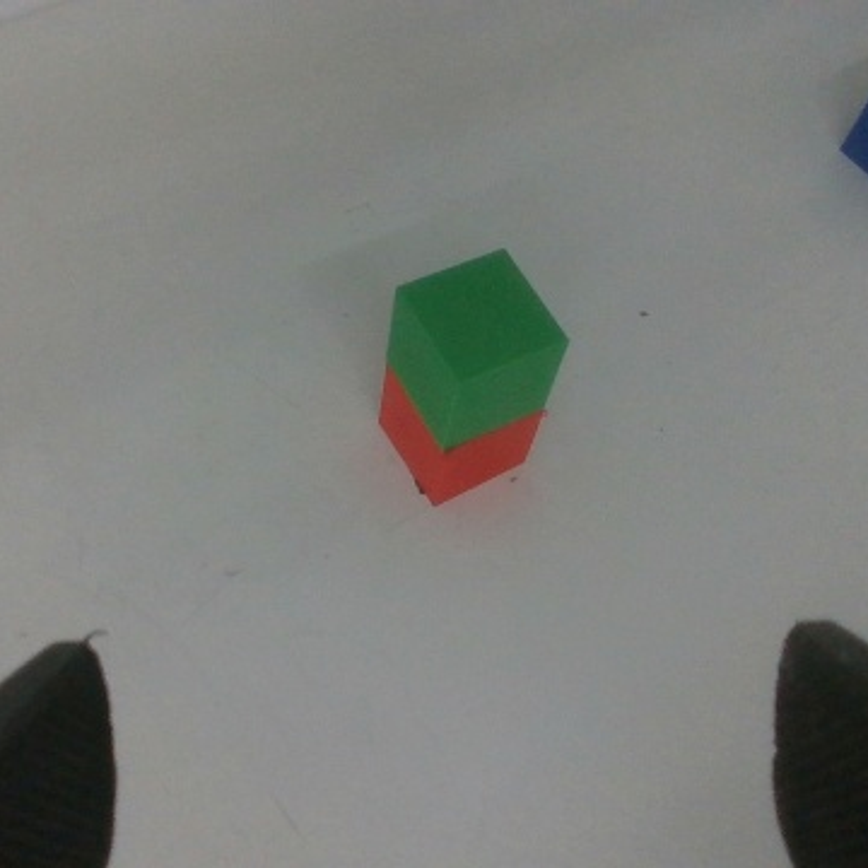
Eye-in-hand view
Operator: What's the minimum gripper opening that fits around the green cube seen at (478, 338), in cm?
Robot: Around 6.8 centimeters
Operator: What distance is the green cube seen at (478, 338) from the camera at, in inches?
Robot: Around 16.1 inches
